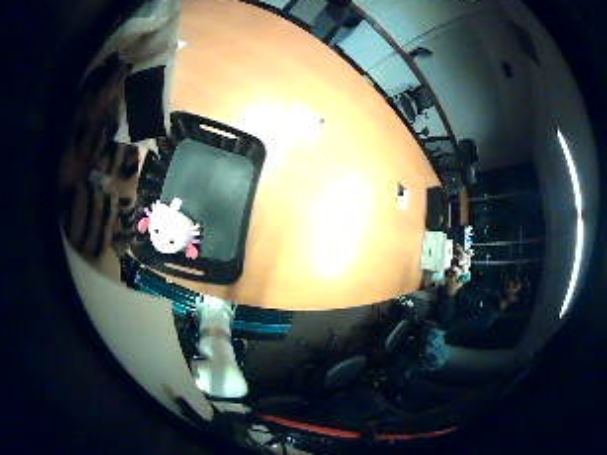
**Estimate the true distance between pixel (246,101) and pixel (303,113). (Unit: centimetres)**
around 24 centimetres

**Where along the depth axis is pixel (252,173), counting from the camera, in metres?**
around 0.44 metres

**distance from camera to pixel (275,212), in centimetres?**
around 50 centimetres

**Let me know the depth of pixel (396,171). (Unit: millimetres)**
around 800 millimetres

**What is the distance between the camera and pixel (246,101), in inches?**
around 16 inches

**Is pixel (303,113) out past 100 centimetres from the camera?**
no

